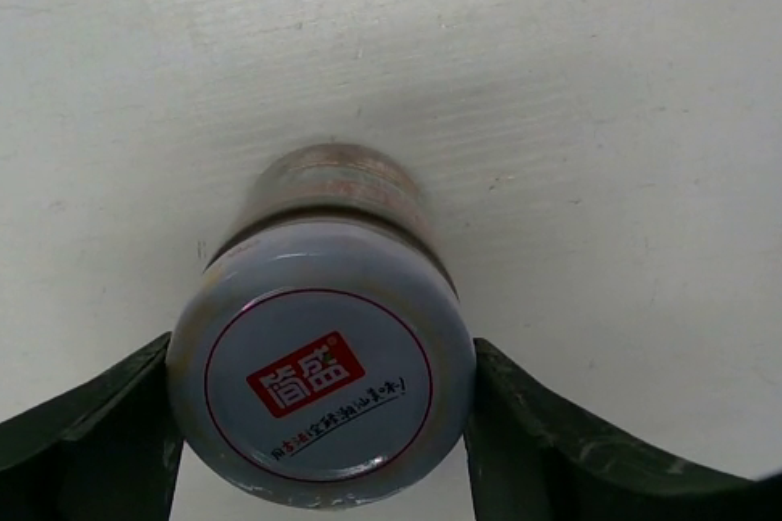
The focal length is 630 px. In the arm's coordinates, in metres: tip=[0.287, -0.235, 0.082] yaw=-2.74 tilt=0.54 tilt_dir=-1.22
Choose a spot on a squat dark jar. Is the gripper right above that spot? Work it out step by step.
Squat dark jar: pixel (321, 378)
Where the gripper would land: (325, 350)
Offset right in the image: about 0.000 m
Offset up in the image: about 0.008 m (measured parallel to the ground, though from here the point appears below the landing spot)
Image right, in the arm's axes = (cos(yaw), sin(yaw)) = (cos(-2.74), sin(-2.74)) = (-0.920, -0.391)
Image up, in the arm's axes = (-sin(yaw), cos(yaw)) = (0.391, -0.920)
Move = offset right * image right + offset up * image up = 0.000 * (-0.920, -0.391) + 0.008 * (0.391, -0.920) = (0.003, -0.007) m
Goal = tip + move = (0.287, -0.235) + (0.003, -0.007) = (0.290, -0.242) m
Length of the move = sqrt(0.003^2 + (-0.007)^2) = 0.008 m
Lined up (within 0.02 m)? 0.008 < 0.02, so yes
